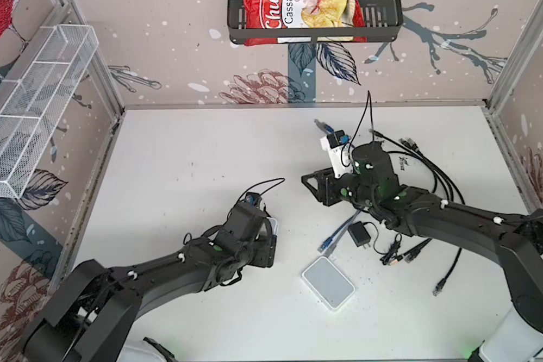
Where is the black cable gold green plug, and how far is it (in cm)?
(404, 142), 114.2 cm
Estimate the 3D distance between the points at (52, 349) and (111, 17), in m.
0.853
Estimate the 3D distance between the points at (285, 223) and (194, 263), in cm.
38.4
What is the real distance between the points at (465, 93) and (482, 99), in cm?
7.9
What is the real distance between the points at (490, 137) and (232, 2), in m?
0.838
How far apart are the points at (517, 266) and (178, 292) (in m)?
0.449
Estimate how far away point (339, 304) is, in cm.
83.1
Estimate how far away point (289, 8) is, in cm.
90.9
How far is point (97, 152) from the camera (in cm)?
119.3
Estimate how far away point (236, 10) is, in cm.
97.7
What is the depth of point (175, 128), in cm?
120.2
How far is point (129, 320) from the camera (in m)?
0.450
